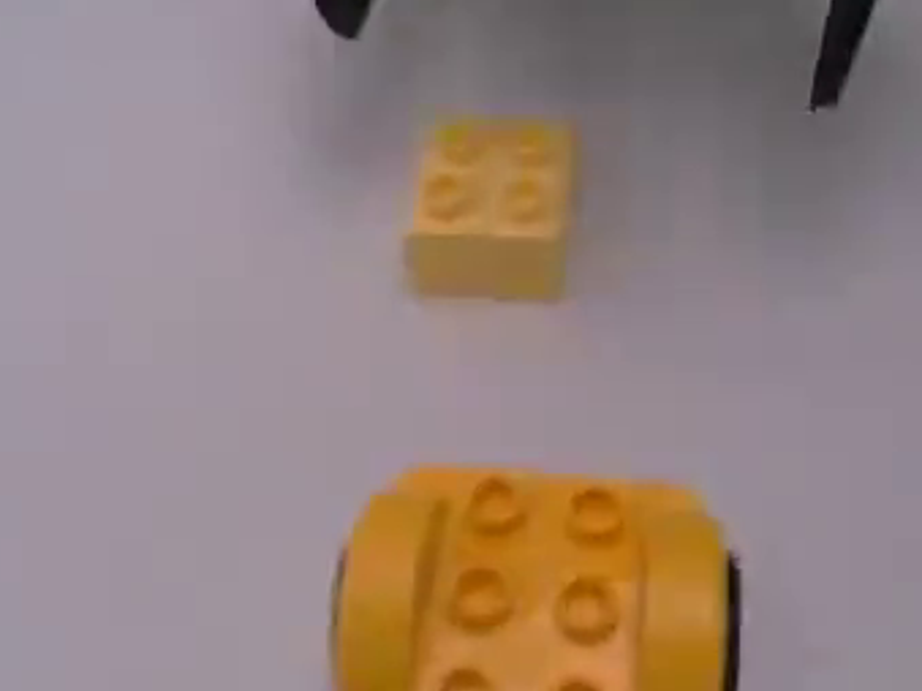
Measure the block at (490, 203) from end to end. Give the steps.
Actual size ≈ 3.9 cm
Endpoints: (487, 294), (493, 120)
Size in the image = sqrt((493 - 487)^2 + (294 - 120)^2) = 174 px
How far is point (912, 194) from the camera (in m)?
0.24
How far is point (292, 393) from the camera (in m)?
0.21
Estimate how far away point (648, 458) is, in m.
0.20
